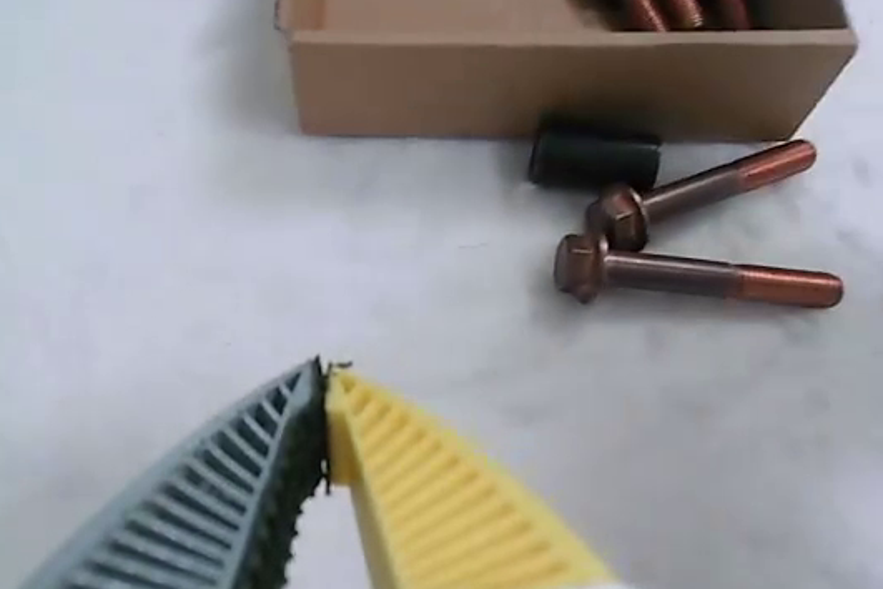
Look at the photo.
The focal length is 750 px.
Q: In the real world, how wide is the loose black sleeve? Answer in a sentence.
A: The width across the loose black sleeve works out to 24 millimeters.
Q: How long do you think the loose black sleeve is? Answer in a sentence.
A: The object referred to as the loose black sleeve is roughly 47 millimeters long.
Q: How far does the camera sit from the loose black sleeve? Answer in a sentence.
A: The loose black sleeve appears at a camera distance of 287 millimeters.
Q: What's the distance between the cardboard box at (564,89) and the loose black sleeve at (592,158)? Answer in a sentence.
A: As the crow flies, the cardboard box to the loose black sleeve is 29 millimeters.
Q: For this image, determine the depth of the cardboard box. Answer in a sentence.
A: The z-distance from the camera to the cardboard box is 287 millimeters.
